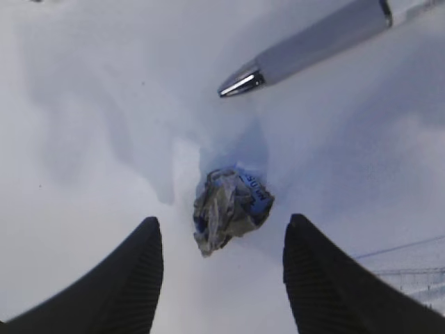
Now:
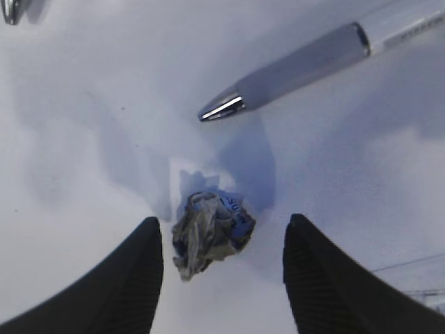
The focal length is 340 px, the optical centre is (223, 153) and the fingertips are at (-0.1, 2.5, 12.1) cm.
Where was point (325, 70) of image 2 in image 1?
[345, 42]
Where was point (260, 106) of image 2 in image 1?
[279, 81]
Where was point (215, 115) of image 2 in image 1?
[234, 91]
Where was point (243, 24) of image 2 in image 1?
out of view
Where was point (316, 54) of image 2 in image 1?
[337, 26]
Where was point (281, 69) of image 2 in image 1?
[301, 43]
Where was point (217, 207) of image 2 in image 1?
[237, 183]
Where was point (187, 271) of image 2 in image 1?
[208, 245]
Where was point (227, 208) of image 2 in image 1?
[246, 185]
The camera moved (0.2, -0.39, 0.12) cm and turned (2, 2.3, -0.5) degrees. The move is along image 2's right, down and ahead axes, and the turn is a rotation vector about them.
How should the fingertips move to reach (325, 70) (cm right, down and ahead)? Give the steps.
In image 1: (345, 42)
Lens distortion: small, but there's too little parallax to triangulate reliably
Depth by eye ≈ 10.4 cm
Right of the camera = (x - centre x) · depth / focal length = (325 - 223) · 10.4 / 340 = 3.1 cm
Down from the camera = (y - centre y) · depth / focal length = (70 - 153) · 10.4 / 340 = -2.5 cm
Offset = (right, down, depth) - fingertips = (3.1, -2.5, 10.4) - (-0.1, 2.5, 12.1) = (3.2, -5.0, -1.7) cm
Between the fingers? no
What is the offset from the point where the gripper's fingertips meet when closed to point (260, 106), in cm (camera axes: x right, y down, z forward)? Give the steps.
In image 1: (279, 81)
Lens distortion: small
Without the rotation = (279, 81) rotated by (-2, -2.3, 0.5) degrees = (265, 94)
Disparity in y = 94 - 106 = -12 px
Pixels from centre = 94 - 153 = -59 px
Depth = (focal length · move down - pixels from centre · move ahead) / disparity = (340 · (-0.39) - (-59) · 0.12) / (-12) = (-132.6 - (-7.08)) / (-12) = -125.52 / (-12) = 10.5 cm
Right of the camera = (x - centre x) · depth / focal length = (260 - 223) · 10.5 / 340 = 1.1 cm
Down from the camera = (y - centre y) · depth / focal length = (106 - 153) · 10.5 / 340 = -1.5 cm
Offset = (right, down, depth) - fingertips = (1.1, -1.5, 10.5) - (-0.1, 2.5, 12.1) = (1.2, -4.0, -1.6) cm
Between the fingers? no
